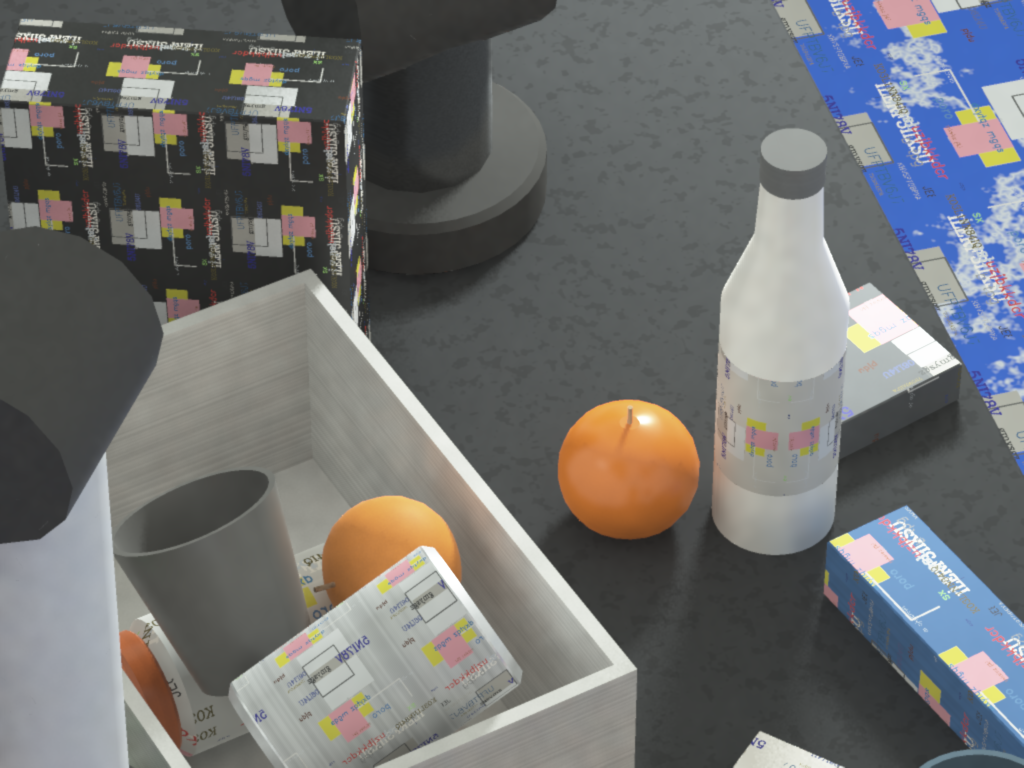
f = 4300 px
* **distance camera to the surface at (966, 299) (m):** 3.54
* **camera-to-can seen at (377, 673) distance (m):** 1.83
* **the surface at (750, 706) z distance from camera (m):** 2.00
* **the surface at (291, 563) depth (m):** 1.89
* **the bottle seen at (781, 362) depth estimate (m):** 1.99
* **viewer distance to the cup seen at (216, 572) (m):** 1.86
* **distance from camera to the surface at (337, 244) (m):** 2.05
* **3D distance between the bottle seen at (781, 362) and the cup seen at (216, 572) (m):** 0.30
